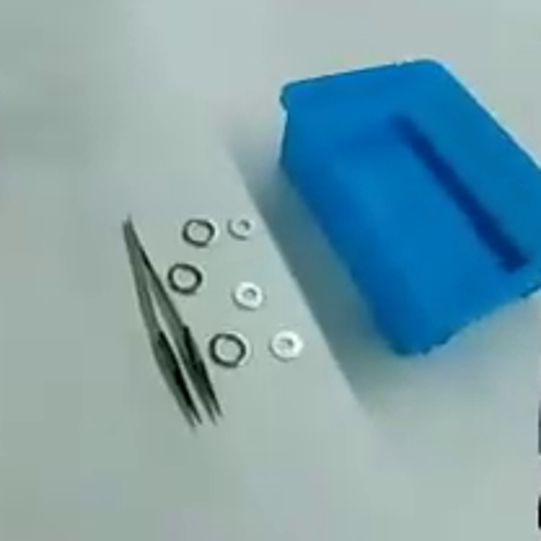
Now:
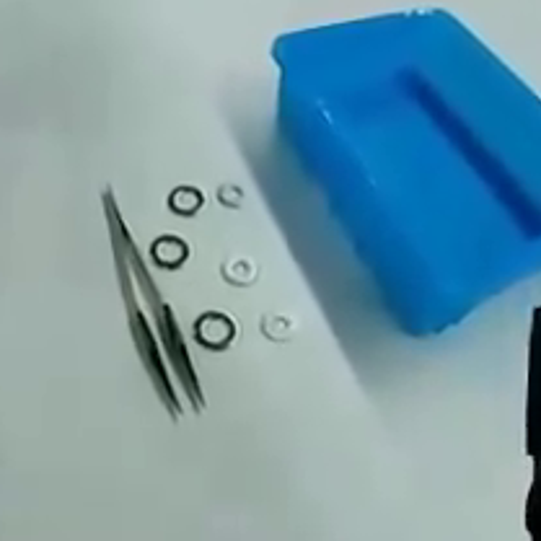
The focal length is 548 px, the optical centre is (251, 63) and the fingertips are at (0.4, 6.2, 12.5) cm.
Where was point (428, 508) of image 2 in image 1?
[419, 508]
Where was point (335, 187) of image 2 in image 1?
[333, 222]
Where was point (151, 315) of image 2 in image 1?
[171, 336]
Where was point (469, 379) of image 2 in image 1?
[456, 396]
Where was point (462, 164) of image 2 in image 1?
[447, 203]
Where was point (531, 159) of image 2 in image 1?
[510, 200]
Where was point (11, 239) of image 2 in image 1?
[37, 264]
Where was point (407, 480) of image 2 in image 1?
[400, 483]
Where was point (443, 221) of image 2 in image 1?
[430, 254]
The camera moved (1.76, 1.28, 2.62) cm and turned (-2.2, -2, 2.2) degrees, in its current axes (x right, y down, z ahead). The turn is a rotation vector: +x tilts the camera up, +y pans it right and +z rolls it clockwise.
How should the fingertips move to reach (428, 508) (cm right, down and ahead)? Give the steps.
Same point in image 1: (419, 508)
Lens distortion: too large to triangulate
Estimated depth ~ 14.9 cm
Right of the camera ~ 6.8 cm
Down from the camera ~ 17.0 cm
Offset = (right, down, depth) - fingertips = (6.8, 17.0, 14.9) - (0.4, 6.2, 12.5) = (6.4, 10.8, 2.4) cm
Would the fingertips close on that exact spot? no
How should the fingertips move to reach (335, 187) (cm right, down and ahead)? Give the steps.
Same point in image 1: (333, 222)
Lens distortion: too large to triangulate
Estimated depth ~ 26.0 cm
Right of the camera ~ 4.1 cm
Down from the camera ~ 6.1 cm
Offset = (right, down, depth) - fingertips = (4.1, 6.1, 26.0) - (0.4, 6.2, 12.5) = (3.7, -0.1, 13.5) cm
Would the fingertips close on that exact spot? no
